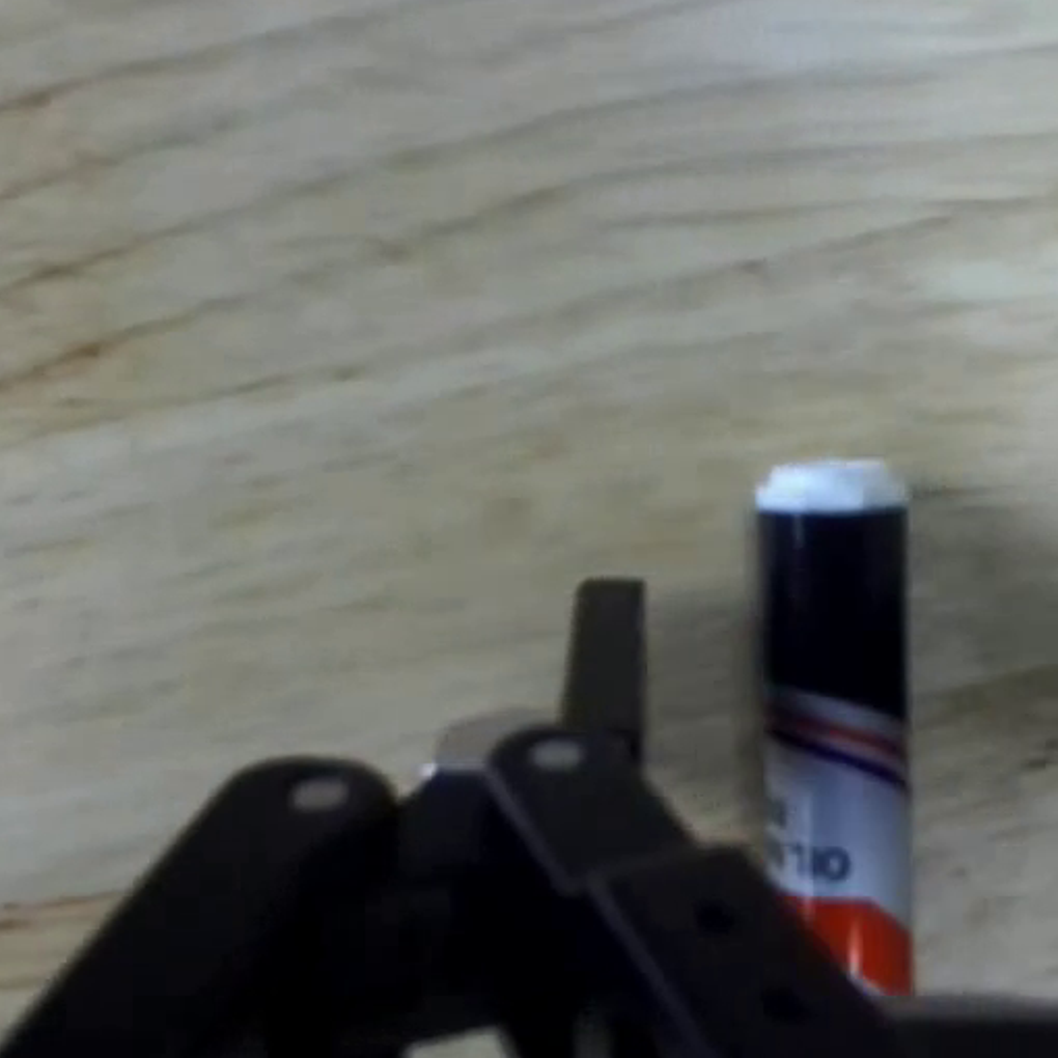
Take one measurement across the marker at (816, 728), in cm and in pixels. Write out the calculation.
Actual size ≈ 1.5 cm
Opposite edges: (766, 729), (907, 727)
Size in the image = √((907 − 766)² + (729 − 727)²) = 141 px
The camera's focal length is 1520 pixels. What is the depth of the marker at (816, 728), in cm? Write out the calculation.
Depth = focal length × actual size / size in the image = 1520 × 1.5 / 141 = 16.2 cm
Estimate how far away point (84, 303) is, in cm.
17.0
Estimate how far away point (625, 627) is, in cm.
15.0
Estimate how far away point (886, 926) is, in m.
0.161
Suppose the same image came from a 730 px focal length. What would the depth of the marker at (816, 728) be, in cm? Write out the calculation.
Depth = focal length × actual size / size in the image = 730 × 1.5 / 141 = 7.8 cm
